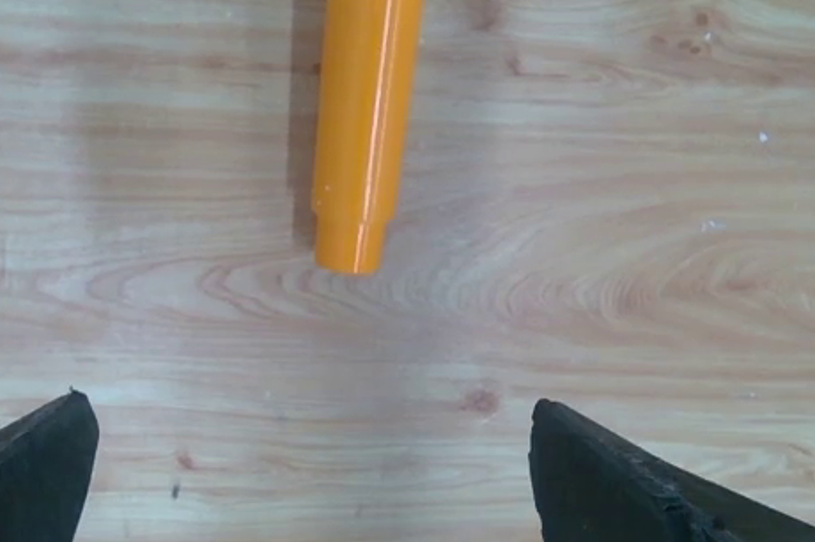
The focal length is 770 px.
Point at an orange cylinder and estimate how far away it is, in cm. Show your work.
Location: (365, 167)
Edge pixels: (321, 78), (411, 85)
Apparent span = √((411 − 321)² + (85 − 78)²) = 90 px
True span ≈ 3.1 cm
Depth = focal length × true span / apparent span = 770 × 3.1 / 90 = 26.5 cm
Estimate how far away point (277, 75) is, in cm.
28.1
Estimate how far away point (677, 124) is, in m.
0.311
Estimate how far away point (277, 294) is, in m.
0.309
